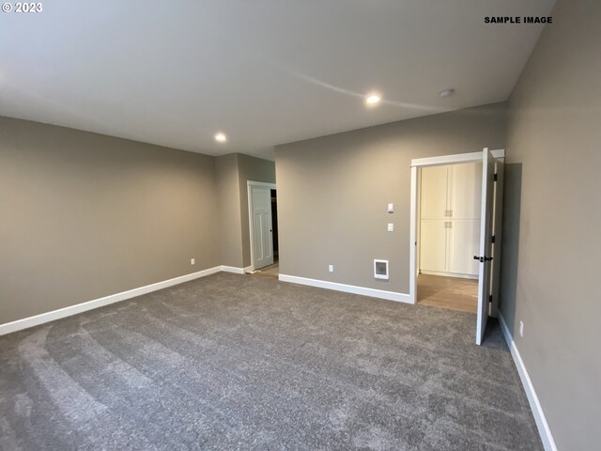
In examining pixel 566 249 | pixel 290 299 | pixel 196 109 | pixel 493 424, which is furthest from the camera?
pixel 290 299

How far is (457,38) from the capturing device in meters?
1.82

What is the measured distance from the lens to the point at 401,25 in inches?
66.3

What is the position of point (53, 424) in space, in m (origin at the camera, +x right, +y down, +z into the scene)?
(-1.73, 1.40, 1.73)

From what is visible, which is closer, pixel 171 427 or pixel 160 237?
pixel 171 427

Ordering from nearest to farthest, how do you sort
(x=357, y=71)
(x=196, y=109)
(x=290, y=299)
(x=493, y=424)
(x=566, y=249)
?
(x=566, y=249) < (x=493, y=424) < (x=357, y=71) < (x=196, y=109) < (x=290, y=299)

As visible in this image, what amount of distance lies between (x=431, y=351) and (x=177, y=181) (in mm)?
5005

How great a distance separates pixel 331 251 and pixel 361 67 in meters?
2.86

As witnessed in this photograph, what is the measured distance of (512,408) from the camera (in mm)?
1762

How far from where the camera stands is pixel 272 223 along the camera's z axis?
6773 mm

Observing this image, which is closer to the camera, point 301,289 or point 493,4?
point 493,4

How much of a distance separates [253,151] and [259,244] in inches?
85.9

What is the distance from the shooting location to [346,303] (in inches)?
147

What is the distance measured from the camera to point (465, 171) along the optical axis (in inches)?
188

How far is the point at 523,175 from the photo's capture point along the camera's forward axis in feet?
7.27

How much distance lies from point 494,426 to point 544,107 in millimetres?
2202

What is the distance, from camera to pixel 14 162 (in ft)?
10.2

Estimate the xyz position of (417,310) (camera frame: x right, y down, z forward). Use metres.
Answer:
(1.63, 1.18, 3.43)

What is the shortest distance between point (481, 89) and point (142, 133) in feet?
15.2

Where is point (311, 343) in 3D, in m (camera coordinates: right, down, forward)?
(0.12, 1.29, 2.70)

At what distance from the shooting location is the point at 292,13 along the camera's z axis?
1554 millimetres

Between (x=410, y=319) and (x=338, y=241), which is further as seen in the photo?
(x=338, y=241)

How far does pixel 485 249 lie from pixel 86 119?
5018 millimetres
